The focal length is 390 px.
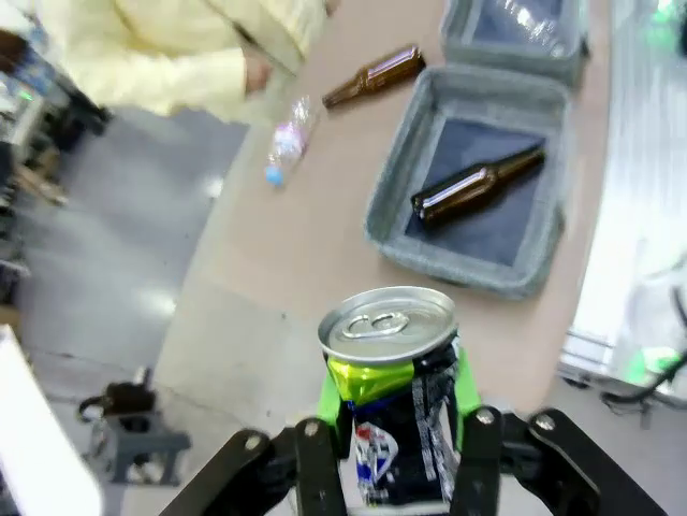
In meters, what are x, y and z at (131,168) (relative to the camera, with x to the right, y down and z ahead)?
(-1.611, -0.804, 2.453)

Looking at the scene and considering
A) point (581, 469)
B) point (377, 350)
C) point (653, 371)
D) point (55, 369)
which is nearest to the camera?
point (581, 469)

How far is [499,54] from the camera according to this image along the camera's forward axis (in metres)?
0.473

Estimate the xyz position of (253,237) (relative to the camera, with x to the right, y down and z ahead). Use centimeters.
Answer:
(-17.0, -7.1, 65.7)

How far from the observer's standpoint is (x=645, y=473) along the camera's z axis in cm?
72.9

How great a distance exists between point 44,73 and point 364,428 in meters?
3.900

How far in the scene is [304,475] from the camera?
0.089m

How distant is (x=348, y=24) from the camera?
0.717 m

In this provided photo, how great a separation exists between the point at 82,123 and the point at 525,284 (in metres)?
4.012

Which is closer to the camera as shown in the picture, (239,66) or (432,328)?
(432,328)

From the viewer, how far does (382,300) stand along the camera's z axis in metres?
0.152

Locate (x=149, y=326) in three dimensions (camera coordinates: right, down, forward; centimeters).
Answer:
(-112.2, 26.8, 195.0)

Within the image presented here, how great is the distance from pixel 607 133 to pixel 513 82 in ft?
0.559

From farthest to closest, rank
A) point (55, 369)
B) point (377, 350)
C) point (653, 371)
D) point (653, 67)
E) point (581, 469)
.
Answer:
point (55, 369) > point (653, 67) > point (653, 371) > point (377, 350) > point (581, 469)

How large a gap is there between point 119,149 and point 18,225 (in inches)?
86.21

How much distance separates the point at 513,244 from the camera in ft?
1.582

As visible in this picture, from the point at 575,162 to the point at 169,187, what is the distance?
2.285m

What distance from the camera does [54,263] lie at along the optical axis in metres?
2.645

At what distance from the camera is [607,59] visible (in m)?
0.485

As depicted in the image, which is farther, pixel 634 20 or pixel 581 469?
pixel 634 20

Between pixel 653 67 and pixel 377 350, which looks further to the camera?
pixel 653 67

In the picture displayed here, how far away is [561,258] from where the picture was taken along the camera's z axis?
45.8 centimetres

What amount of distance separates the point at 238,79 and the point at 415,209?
1.432 ft
